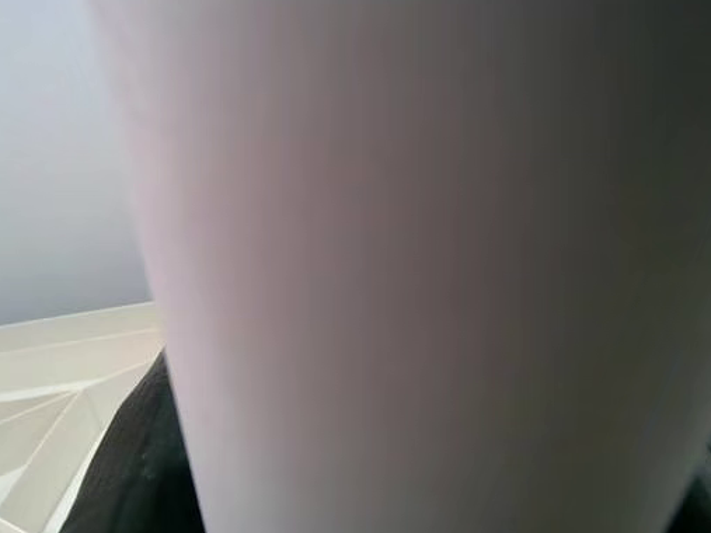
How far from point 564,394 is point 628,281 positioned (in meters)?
0.013

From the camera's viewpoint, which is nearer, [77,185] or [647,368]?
[647,368]

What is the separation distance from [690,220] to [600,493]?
0.032 metres

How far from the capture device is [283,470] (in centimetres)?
6.3

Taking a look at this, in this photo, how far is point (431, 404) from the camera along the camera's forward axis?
0.183 feet

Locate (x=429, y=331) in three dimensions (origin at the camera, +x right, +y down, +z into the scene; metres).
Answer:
(0.007, 0.006, 0.052)

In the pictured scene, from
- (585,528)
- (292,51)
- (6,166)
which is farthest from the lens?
(6,166)

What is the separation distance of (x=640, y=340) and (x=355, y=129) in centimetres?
3.3

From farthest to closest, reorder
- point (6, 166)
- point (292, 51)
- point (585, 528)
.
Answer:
point (6, 166) > point (585, 528) > point (292, 51)

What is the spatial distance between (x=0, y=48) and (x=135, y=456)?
0.487 m

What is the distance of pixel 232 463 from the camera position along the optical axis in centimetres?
6.6

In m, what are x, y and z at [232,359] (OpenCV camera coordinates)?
(-0.013, 0.010, 0.059)

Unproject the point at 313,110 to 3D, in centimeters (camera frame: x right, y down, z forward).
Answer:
(-0.3, -1.3, 4.6)

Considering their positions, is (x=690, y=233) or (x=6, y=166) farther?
(x=6, y=166)

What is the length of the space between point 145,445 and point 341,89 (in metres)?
0.049

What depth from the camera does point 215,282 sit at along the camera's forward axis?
0.185ft

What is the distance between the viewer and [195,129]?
0.050m

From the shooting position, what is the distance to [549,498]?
6.3 cm

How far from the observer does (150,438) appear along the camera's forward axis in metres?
0.069

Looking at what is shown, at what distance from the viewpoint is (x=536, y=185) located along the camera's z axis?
4.7 centimetres

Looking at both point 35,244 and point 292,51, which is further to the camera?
point 35,244

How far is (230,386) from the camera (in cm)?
6.1

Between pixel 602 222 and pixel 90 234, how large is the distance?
1.651 feet
